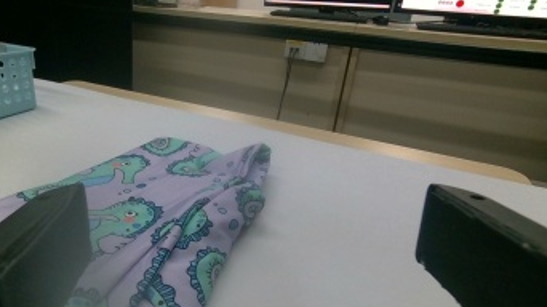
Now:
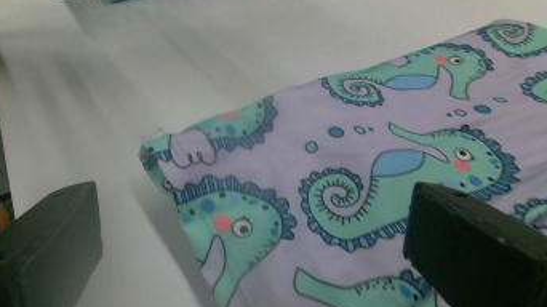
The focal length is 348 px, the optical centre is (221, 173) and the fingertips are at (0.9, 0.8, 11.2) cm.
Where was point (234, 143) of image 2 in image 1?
out of view
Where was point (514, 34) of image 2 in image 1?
[160, 144]
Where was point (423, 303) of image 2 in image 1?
[95, 306]
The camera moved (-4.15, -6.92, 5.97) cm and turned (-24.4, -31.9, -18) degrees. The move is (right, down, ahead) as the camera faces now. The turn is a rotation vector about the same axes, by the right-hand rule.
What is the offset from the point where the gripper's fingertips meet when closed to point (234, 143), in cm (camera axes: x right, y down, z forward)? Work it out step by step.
Same point in image 1: out of view, so can't triangulate
Estimated depth ≈ 17.8 cm
Right of the camera = (x − centre x) × depth ÷ focal length = (234 − 221) × 17.8 ÷ 348 = 0.7 cm
Down from the camera = (y − centre y) × depth ÷ focal length = (143 − 173) × 17.8 ÷ 348 = -1.5 cm
Offset = (right, down, depth) − fingertips = (0.7, -1.5, 17.8) − (0.9, 0.8, 11.2) = (-0.2, -2.3, 6.6) cm
If I closed now, would that point be between the fingertips? no
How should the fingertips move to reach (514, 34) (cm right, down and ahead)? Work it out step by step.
Same point in image 1: (160, 144)
Lens distortion: small
With the camera's turn undone = (160, 144) rotated by (24.4, 31.9, 18) degrees = (412, -19)
Shift in x = 412 − 514 = -102 px
Pixels from centre = 412 − 221 = 191 px
Depth = (focal length × move right − pixels from centre × move ahead) ÷ shift = (348 × (-4.15) − 191 × 5.97) ÷ (-102) = (-1444.2 − 1140.27) ÷ (-102) = -2584.47 ÷ (-102) = 25.3 cm
Right of the camera ≈ 21.5 cm
Down from the camera ≈ -10.2 cm
Offset = (right, down, depth) − fingertips = (21.5, -10.2, 25.3) − (0.9, 0.8, 11.2) = (20.6, -11.0, 14.1) cm
If I closed now, would that point be between the fingertips? no
